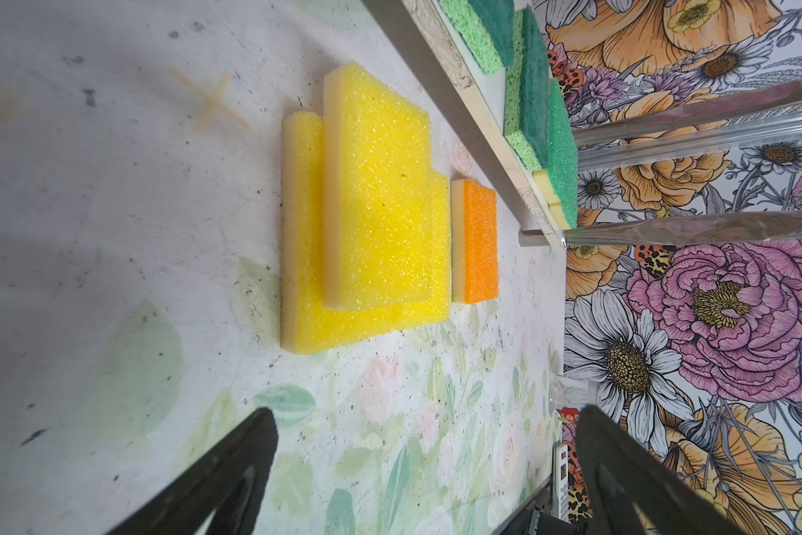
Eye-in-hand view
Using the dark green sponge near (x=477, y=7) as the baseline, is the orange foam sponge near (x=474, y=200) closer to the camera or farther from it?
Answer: Farther
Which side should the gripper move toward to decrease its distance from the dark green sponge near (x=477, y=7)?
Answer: Right
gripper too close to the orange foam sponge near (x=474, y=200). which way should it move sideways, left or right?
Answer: Left
